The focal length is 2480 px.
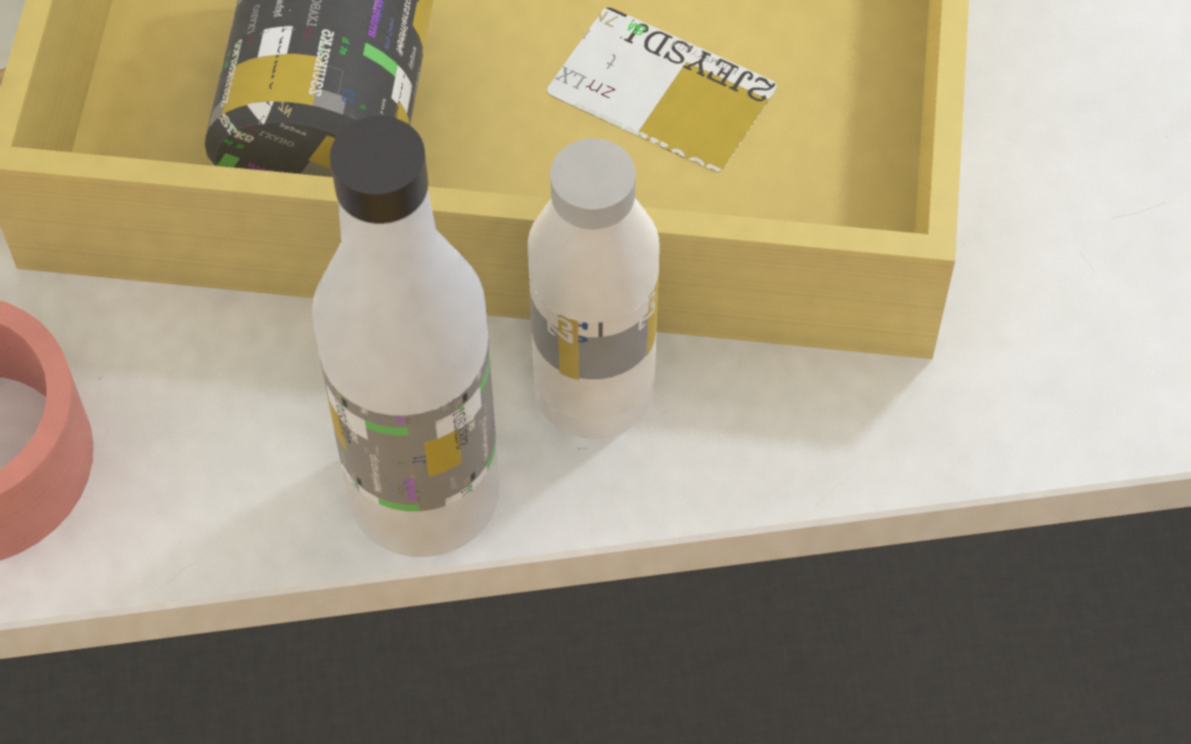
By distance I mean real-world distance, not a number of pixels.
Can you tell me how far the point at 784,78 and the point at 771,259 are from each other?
0.145m

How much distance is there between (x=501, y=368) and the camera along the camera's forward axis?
3.307ft

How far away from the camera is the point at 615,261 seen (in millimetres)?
890

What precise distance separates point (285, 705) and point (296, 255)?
39.49 inches

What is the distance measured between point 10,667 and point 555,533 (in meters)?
1.098

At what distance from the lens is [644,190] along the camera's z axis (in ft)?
3.436

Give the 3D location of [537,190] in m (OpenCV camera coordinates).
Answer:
(-0.025, -0.077, 1.048)

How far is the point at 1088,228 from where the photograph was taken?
40.98 inches

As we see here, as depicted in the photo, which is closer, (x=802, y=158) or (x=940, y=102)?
(x=940, y=102)

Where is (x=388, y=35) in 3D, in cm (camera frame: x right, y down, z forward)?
(-8.4, -13.6, 100.5)

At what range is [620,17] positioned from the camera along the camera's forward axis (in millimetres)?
1092

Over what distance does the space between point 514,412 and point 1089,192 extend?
0.263 metres

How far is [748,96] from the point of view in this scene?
42.14 inches

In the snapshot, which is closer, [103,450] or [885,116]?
[103,450]

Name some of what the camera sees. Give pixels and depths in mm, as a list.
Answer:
- bottle [404,352]: 838 mm

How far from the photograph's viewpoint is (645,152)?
3.467ft

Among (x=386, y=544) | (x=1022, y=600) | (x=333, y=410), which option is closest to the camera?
(x=333, y=410)

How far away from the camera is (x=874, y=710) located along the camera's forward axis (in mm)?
1940
